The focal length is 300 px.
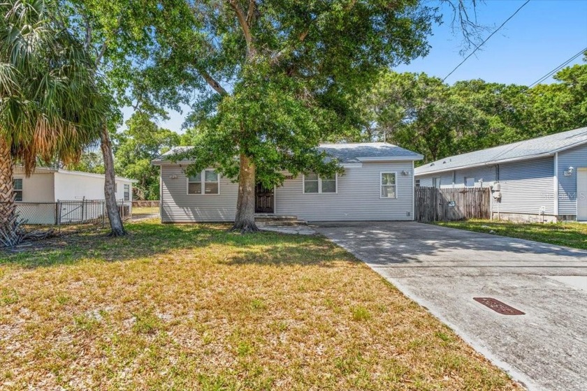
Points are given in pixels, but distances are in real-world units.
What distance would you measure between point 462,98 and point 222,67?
25720 mm

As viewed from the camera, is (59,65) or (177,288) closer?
(177,288)

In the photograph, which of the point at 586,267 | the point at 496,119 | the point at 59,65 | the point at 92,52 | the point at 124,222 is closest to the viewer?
the point at 586,267

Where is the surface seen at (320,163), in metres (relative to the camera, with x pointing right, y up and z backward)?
(1.00, 1.18, -11.15)

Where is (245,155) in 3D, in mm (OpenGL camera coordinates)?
(-1409, 1183, -8828)

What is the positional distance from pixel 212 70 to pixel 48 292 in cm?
853

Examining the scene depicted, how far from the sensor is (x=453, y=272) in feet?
16.9

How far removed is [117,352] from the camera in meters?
2.63

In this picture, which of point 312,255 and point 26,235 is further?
point 26,235

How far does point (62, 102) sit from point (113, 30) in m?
3.06

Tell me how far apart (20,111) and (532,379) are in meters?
9.39

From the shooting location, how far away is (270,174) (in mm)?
10305

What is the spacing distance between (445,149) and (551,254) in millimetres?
24447

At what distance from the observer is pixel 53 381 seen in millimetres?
2248

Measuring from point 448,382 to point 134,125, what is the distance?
1387cm

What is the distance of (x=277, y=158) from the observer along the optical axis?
8492mm

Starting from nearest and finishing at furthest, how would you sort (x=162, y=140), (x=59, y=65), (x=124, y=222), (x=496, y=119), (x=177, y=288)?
(x=177, y=288)
(x=59, y=65)
(x=124, y=222)
(x=496, y=119)
(x=162, y=140)

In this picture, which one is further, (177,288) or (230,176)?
(230,176)

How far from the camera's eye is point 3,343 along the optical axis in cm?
276

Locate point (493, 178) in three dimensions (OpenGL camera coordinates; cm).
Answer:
(1091, 93, -1634)

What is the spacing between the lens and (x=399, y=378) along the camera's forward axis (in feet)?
7.49

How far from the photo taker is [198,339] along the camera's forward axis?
2873mm

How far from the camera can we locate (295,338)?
2.88 m
